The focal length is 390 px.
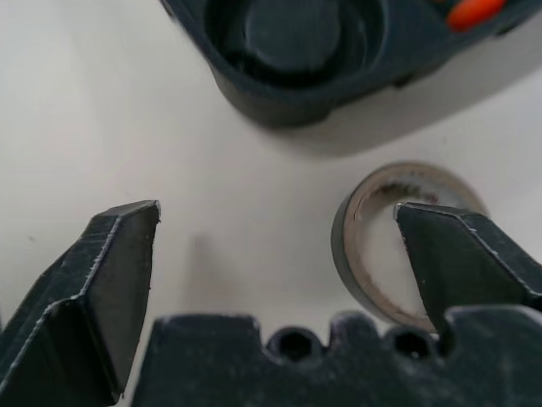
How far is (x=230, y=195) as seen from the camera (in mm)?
129

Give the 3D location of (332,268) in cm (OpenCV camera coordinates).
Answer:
(2.0, 2.1, 12.5)

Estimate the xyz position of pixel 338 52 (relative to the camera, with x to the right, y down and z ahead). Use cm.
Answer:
(2.2, -4.9, 12.4)

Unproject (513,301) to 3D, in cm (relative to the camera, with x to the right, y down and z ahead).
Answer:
(4.1, 1.6, 6.6)

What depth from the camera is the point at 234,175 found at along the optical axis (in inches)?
5.14

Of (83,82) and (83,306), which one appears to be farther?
(83,82)

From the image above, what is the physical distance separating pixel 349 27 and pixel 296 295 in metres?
0.088

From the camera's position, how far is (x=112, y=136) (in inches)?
5.20

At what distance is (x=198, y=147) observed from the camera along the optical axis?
132 mm

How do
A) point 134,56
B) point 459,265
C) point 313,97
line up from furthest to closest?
point 134,56
point 313,97
point 459,265

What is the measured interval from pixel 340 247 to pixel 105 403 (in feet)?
0.253

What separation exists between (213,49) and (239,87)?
0.014 metres

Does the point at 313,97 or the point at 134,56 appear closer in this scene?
the point at 313,97

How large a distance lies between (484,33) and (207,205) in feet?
0.338

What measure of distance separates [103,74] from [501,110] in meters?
0.144

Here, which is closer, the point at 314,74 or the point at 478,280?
the point at 478,280

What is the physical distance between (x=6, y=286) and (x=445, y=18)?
0.168 m

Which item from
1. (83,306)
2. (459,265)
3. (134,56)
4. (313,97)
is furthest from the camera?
(134,56)

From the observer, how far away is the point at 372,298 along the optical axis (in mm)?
115

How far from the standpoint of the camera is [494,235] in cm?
7.5

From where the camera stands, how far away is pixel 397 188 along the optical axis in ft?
0.411

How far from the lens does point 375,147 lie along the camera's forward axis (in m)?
0.134

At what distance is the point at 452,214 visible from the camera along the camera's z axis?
0.272ft
